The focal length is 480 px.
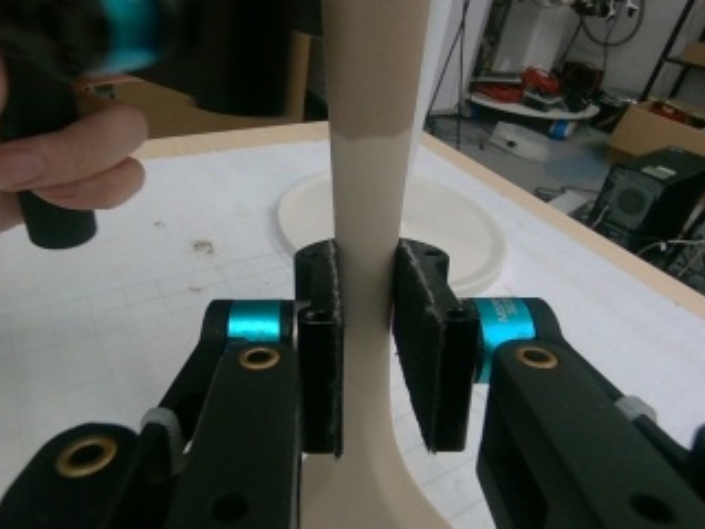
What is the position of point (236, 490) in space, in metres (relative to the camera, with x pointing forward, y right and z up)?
(0.044, -0.011, -0.021)

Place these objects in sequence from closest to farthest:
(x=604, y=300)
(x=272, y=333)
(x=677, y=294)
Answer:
(x=272, y=333)
(x=604, y=300)
(x=677, y=294)

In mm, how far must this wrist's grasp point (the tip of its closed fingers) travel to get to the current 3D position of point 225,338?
45

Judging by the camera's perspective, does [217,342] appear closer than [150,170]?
Yes

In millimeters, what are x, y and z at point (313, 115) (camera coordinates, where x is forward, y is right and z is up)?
(2320, -192, 724)

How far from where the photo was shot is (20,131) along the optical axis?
0.148 meters

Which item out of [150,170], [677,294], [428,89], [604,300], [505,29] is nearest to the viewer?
[428,89]

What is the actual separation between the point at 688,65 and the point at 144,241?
3202 mm

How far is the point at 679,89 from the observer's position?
116.37 inches

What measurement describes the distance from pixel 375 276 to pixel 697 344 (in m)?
0.391

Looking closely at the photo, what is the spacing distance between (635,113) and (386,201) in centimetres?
280.0

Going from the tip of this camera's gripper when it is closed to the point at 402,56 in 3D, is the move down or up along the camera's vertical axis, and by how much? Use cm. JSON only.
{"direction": "up", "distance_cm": 3.8}

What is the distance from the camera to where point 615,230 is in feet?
5.330

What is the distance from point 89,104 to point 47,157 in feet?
0.084

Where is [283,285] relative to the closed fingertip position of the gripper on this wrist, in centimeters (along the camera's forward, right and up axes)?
(25.2, -5.4, -1.0)

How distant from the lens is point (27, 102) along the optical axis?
14.5 centimetres

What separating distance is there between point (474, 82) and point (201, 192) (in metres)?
2.731

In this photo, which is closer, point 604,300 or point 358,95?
point 358,95

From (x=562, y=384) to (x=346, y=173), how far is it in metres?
0.046

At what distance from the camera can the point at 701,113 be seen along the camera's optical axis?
255.0 cm

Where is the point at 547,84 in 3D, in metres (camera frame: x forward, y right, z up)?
(2.801, 1.101, 1.023)

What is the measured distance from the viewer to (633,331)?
0.382 m

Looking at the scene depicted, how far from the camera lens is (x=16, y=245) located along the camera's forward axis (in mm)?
357

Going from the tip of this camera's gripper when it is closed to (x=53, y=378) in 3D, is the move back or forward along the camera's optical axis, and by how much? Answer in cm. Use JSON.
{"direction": "forward", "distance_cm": 15.4}

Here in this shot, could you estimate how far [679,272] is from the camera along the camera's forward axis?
5.243ft

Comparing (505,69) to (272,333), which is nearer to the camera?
(272,333)

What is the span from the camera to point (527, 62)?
2.933 metres
